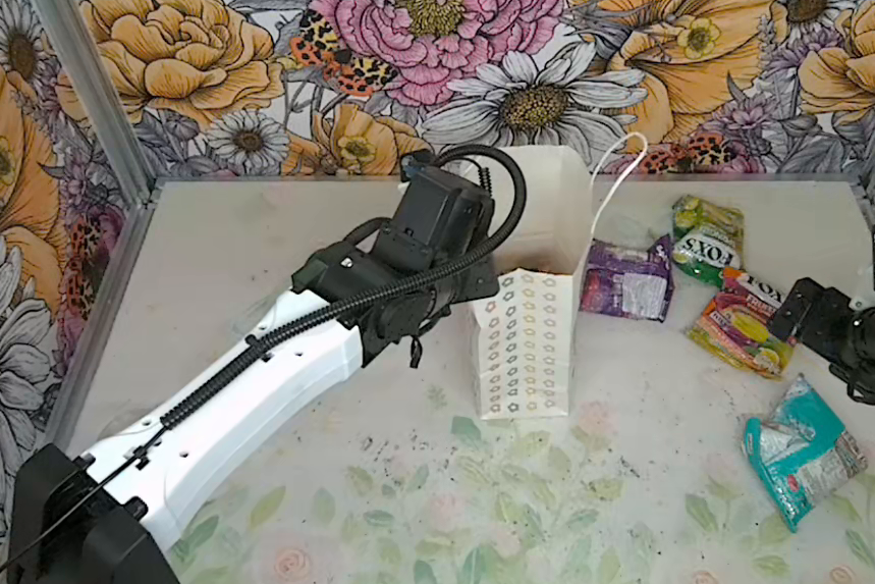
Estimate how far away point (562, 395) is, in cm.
94.5
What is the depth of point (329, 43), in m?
1.085
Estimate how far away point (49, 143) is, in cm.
102.7
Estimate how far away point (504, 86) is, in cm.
113.7
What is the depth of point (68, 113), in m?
1.074
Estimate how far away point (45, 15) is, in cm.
100.0
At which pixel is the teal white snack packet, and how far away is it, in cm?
(803, 453), 89.2 cm
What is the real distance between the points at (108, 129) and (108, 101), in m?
0.055
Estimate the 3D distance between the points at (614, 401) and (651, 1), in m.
0.530
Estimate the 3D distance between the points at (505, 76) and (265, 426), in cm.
75.2
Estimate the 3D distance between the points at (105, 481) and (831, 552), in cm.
77.8
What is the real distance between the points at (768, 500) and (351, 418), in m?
0.506
